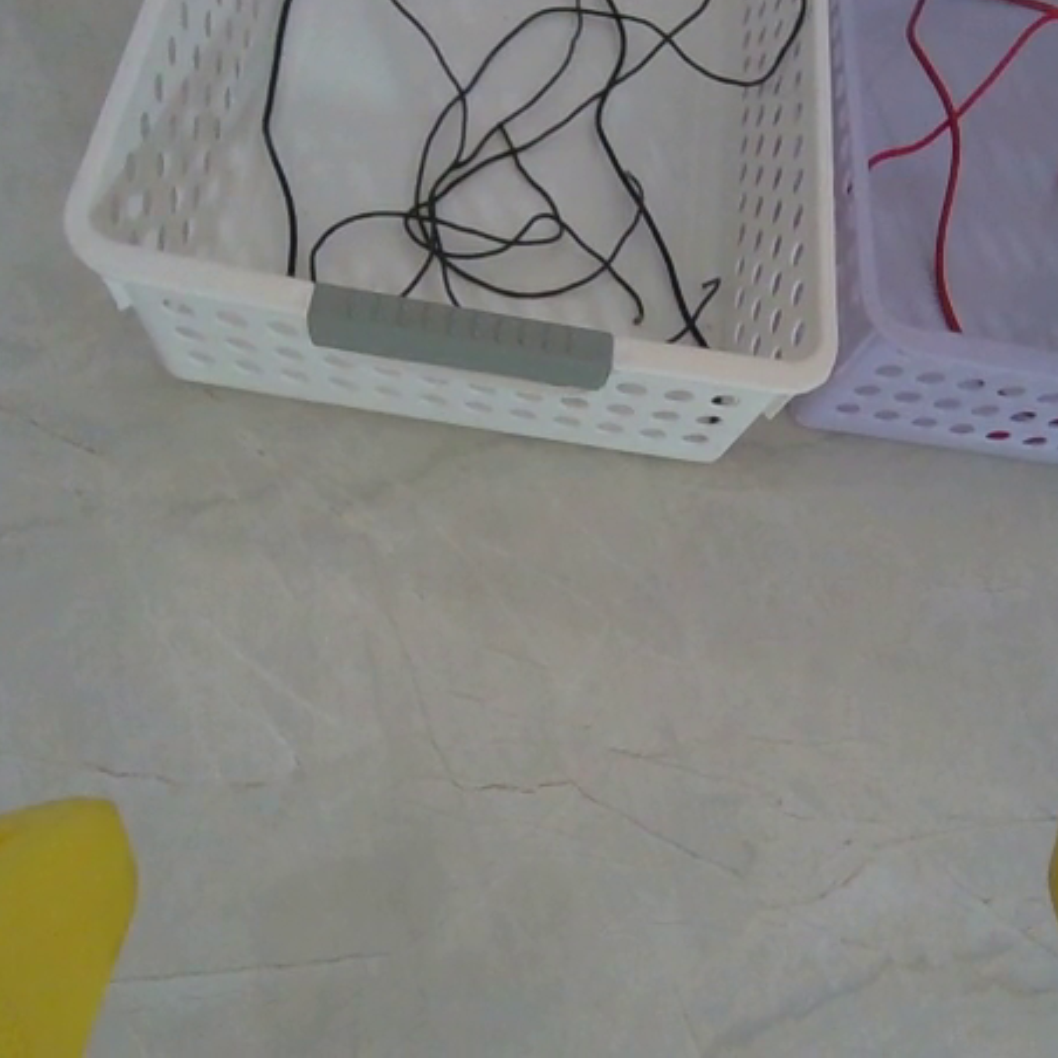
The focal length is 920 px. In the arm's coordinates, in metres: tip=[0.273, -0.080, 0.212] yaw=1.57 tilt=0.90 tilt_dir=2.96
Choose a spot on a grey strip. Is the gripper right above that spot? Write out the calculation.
Grey strip: pixel (387, 326)
Spot straight below the gripper: (439, 894)
Gap right in the picture ≈ -0.027 m
Gap up in the picture ≈ 0.133 m
Picture right, in the arm's axes = (cos(yaw), sin(yaw)) = (cos(1.57), sin(1.57)) = (0.001, 1.000)
Picture up, in the arm's axes = (-sin(yaw), cos(yaw)) = (-1.000, 0.001)
Move = gap right × picture right + gap up × picture up = -0.027 × (0.001, 1.000) + 0.133 × (-1.000, 0.001) = (-0.133, -0.027) m
Target = tip + move = (0.273, -0.080) + (-0.133, -0.027) = (0.140, -0.107) m
Length of the move = √((-0.133)² + (-0.027)²) = 0.136 m
Lined up (within 0.02 m)? 0.136 ≥ 0.02, so no
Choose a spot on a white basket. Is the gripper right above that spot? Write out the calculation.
White basket: pixel (172, 209)
Spot straight below the gripper: (439, 894)
Gap right in the picture ≈ -0.099 m
Gap up in the picture ≈ 0.199 m
Picture right, in the arm's axes = (cos(yaw), sin(yaw)) = (cos(1.57), sin(1.57)) = (0.001, 1.000)
Picture up, in the arm's axes = (-sin(yaw), cos(yaw)) = (-1.000, 0.001)
Move = gap right × picture right + gap up × picture up = -0.099 × (0.001, 1.000) + 0.199 × (-1.000, 0.001) = (-0.199, -0.099) m
Target = tip + move = (0.273, -0.080) + (-0.199, -0.099) = (0.074, -0.179) m
Length of the move = √((-0.199)² + (-0.099)²) = 0.222 m
Lined up (within 0.02 m)? 0.222 ≥ 0.02, so no
